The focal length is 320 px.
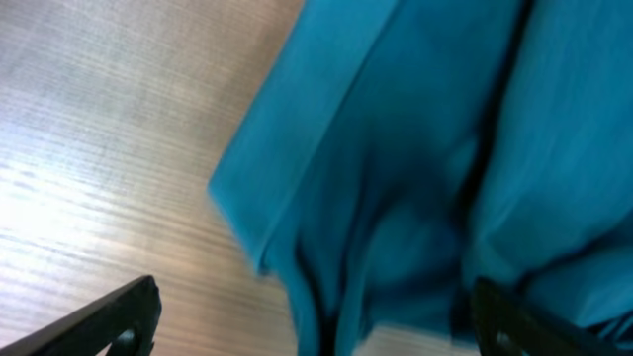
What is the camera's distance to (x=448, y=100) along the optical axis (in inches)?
5.94

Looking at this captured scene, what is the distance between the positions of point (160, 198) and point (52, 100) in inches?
2.09

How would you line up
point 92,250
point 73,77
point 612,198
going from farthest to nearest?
point 612,198 > point 92,250 > point 73,77

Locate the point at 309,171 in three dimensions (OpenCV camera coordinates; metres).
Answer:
(-0.004, -0.004, 0.149)

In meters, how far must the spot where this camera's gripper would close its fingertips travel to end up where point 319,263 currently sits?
0.072

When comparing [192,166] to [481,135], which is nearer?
[192,166]

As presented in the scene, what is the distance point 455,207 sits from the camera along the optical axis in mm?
170

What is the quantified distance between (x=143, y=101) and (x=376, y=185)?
109 millimetres

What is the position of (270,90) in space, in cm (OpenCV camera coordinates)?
(-2.0, -3.7, 13.5)

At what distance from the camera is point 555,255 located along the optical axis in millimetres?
174

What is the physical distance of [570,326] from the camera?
65 millimetres

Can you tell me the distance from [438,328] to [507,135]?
0.392 ft

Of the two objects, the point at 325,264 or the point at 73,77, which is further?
the point at 325,264

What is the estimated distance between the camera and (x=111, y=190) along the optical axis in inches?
5.28

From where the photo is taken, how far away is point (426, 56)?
0.143m

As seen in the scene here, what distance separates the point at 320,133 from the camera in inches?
5.70

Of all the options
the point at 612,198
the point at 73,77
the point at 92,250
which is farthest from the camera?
the point at 612,198

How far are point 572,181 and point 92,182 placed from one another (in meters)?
0.222

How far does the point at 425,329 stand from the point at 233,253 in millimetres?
125

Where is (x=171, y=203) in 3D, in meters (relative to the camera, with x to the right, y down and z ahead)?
(-0.065, 0.011, 0.142)

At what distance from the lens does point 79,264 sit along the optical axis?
0.141 meters

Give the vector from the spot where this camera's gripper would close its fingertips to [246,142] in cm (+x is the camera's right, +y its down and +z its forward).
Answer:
(-3.0, -4.9, 4.4)

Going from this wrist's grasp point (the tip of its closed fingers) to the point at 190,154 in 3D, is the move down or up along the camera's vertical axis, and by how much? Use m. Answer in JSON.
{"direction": "up", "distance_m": 0.044}

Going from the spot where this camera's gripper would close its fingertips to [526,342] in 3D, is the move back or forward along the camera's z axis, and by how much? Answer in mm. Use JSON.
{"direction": "back", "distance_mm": 24}

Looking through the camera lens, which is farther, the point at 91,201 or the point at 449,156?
the point at 449,156

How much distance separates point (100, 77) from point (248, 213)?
79 millimetres

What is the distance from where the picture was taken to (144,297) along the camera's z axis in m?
0.088
